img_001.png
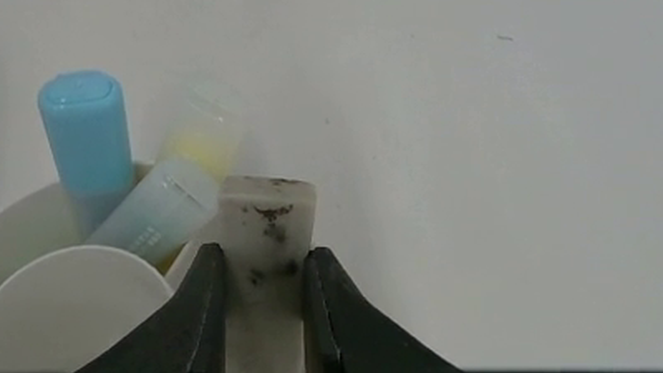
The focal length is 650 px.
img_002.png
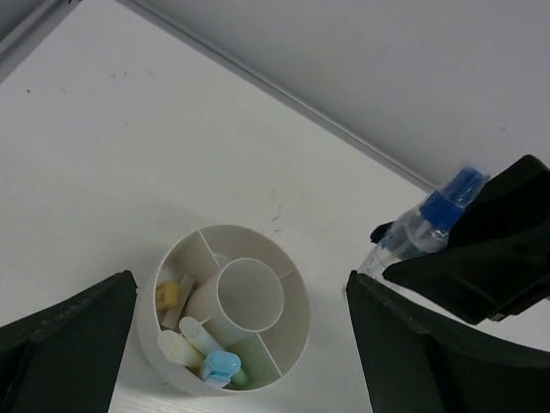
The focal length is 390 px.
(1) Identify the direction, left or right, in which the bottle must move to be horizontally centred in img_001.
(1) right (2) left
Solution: (1) right
